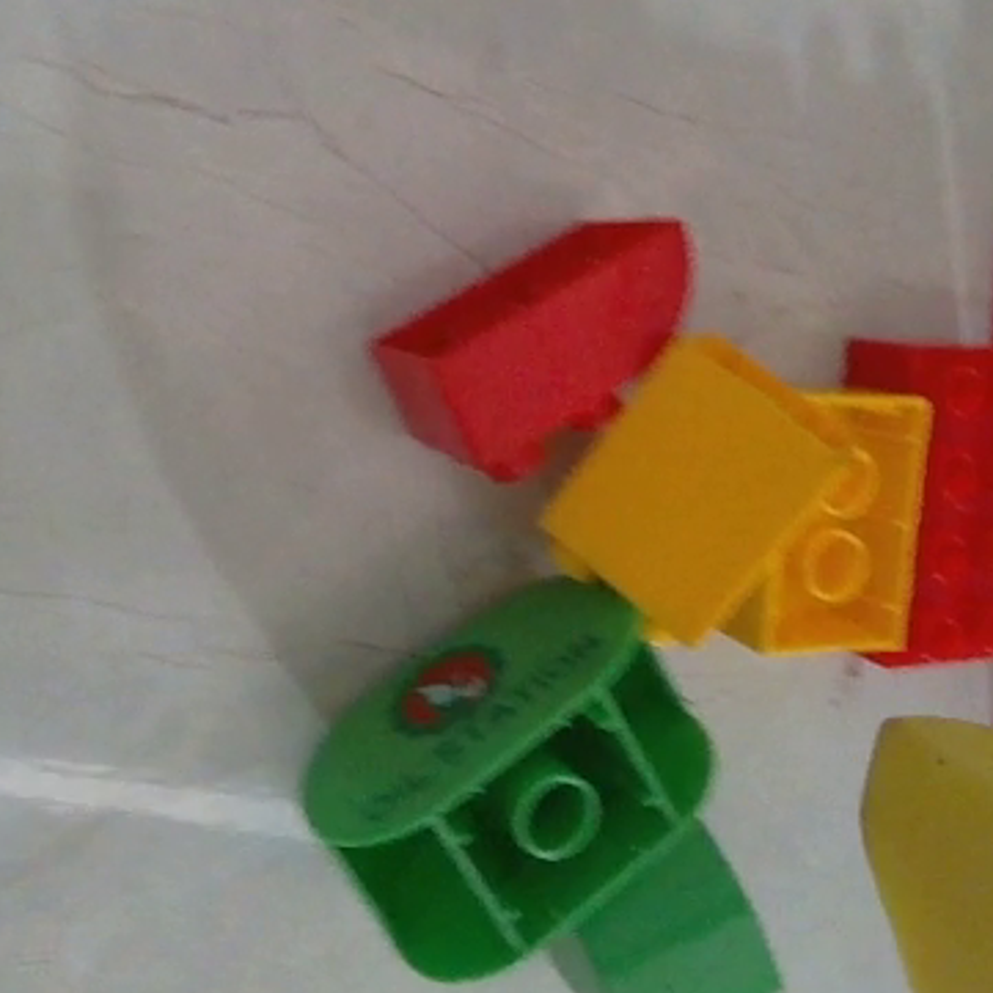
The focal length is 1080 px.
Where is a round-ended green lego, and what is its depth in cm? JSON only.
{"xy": [513, 777], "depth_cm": 16.2}
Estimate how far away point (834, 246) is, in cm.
21.6
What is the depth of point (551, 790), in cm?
16.6
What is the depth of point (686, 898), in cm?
19.2
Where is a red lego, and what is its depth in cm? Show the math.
Pixel: (524, 358)
Endpoints: (410, 430), (689, 271)
Apparent size = √((689 − 410)² + (430 − 271)²) = 321 px
Actual size ≈ 5.2 cm
Depth = focal length × actual size / apparent size = 1080 × 5.2 / 321 = 17.5 cm
